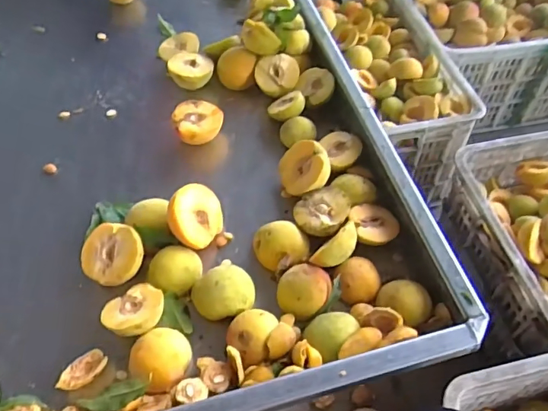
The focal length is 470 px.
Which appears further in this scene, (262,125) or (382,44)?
(382,44)

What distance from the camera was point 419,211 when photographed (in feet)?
1.663

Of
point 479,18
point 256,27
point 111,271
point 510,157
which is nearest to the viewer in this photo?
point 111,271

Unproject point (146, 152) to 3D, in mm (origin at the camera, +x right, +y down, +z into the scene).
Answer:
(-173, -72, 654)

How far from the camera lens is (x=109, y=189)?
622mm

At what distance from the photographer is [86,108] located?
2.350 ft

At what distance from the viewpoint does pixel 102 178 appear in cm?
63.5

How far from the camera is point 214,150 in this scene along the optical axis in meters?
0.656

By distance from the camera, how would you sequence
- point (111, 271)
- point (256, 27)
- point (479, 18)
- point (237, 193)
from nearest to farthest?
1. point (111, 271)
2. point (237, 193)
3. point (256, 27)
4. point (479, 18)

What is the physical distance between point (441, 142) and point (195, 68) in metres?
0.493

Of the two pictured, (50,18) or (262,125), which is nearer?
(262,125)

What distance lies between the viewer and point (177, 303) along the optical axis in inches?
20.30

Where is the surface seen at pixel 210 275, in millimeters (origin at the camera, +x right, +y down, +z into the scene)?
(-66, 73, 498)

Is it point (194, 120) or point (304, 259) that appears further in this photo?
point (194, 120)

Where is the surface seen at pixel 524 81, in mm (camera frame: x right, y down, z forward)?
(594, -293, 1096)

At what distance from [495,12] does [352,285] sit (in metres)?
0.835

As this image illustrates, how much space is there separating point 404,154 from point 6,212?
0.691 m

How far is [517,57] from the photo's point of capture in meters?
1.009

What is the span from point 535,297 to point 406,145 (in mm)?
393

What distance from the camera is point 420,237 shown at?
1.649 feet

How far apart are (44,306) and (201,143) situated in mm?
271

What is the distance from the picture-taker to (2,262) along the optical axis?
56.4 centimetres

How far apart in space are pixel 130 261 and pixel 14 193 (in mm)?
234
